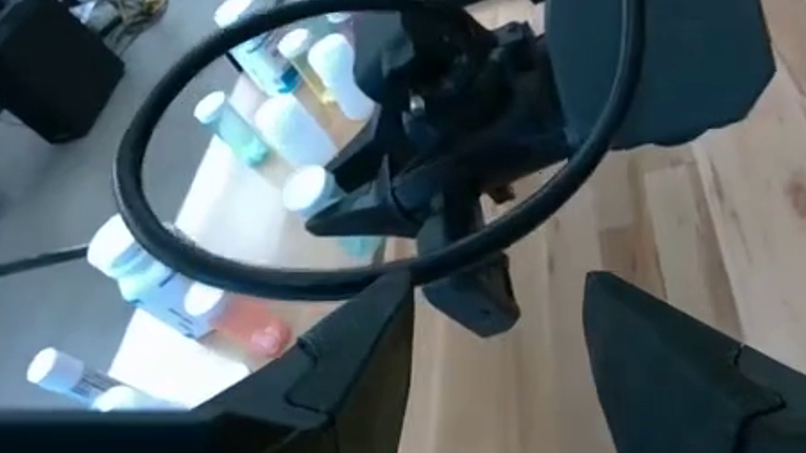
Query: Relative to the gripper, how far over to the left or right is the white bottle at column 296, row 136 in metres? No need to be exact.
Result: Left by 0.12 m.
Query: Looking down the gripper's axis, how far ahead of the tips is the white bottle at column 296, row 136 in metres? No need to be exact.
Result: 0.29 m.
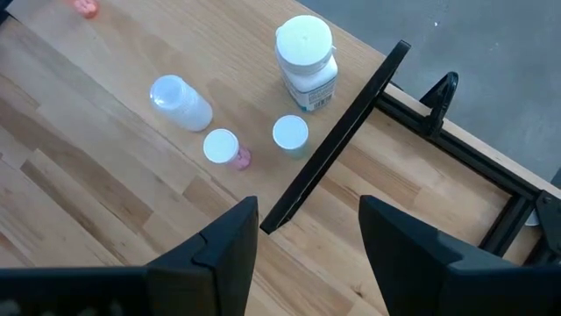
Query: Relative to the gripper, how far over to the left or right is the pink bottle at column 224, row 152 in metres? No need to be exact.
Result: Left by 0.06 m.
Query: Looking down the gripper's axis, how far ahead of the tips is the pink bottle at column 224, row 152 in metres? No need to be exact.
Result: 0.11 m.
